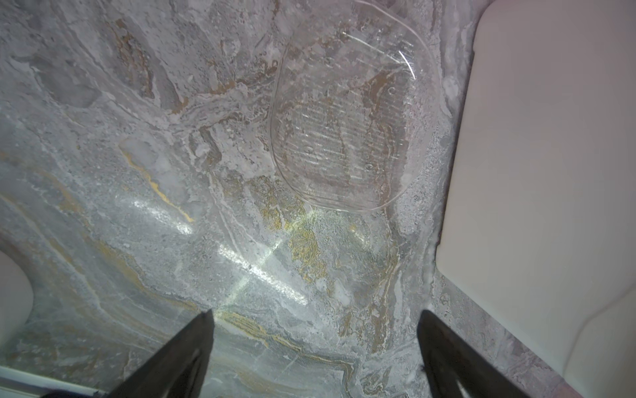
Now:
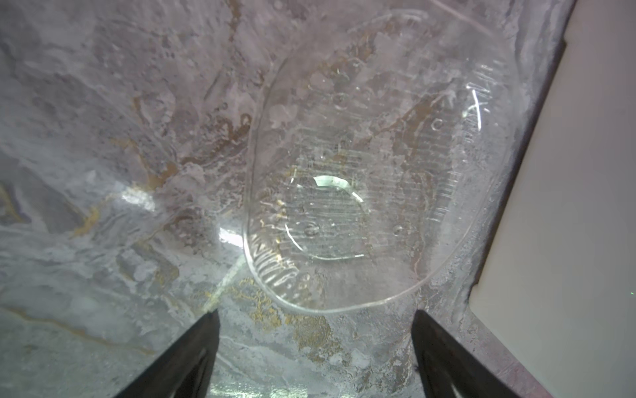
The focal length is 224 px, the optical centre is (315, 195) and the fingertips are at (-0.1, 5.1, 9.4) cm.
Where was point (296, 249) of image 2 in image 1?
[297, 161]
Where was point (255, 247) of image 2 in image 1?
[271, 152]
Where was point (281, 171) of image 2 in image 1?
[291, 100]
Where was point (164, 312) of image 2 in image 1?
[206, 187]
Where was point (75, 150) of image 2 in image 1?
[186, 61]
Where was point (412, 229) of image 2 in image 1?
[379, 169]
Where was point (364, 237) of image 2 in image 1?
[344, 166]
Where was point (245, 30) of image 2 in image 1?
[280, 15]
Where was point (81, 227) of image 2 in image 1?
[176, 108]
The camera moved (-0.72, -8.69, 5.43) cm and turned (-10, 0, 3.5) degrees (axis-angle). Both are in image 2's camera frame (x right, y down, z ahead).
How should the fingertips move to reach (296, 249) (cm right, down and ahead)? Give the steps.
In image 1: (297, 161)
Lens distortion: small
With the camera's turn undone = (297, 161) rotated by (10, 0, -3.5) degrees = (293, 121)
Disparity in y = 121 - 249 = -128 px
Pixels from centre = 121 - 195 = -74 px
Depth = (focal length * move down - pixels from centre * move ahead) / disparity = (224 * (-8.69) - (-74) * 5.43) / (-128) = (-1946.56 - (-401.82)) / (-128) = -1544.74 / (-128) = 12.1 cm
Right of the camera: about -1.0 cm
Down from the camera: about 2.7 cm
From the fingertips = (right, down, depth) - fingertips = (-1.0, 2.7, 12.1) - (-0.1, 5.1, 9.4) = (-0.9, -2.4, 2.7) cm
If I closed now, would that point be between the fingertips? no
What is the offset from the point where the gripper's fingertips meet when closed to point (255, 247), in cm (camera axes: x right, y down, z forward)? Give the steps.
In image 1: (271, 152)
Lens distortion: small
With the camera's turn undone = (271, 152) rotated by (10, 0, -3.5) degrees = (265, 113)
Disparity in y = 113 - 247 = -134 px
Pixels from centre = 113 - 195 = -82 px
Depth = (focal length * move down - pixels from centre * move ahead) / disparity = (224 * (-8.69) - (-82) * 5.43) / (-134) = (-1946.56 - (-445.26)) / (-134) = -1501.3 / (-134) = 11.2 cm
Right of the camera: about -3.0 cm
Down from the camera: about 2.4 cm
From the fingertips = (right, down, depth) - fingertips = (-3.0, 2.4, 11.2) - (-0.1, 5.1, 9.4) = (-2.9, -2.7, 1.8) cm
If I closed now, would that point be between the fingertips? no
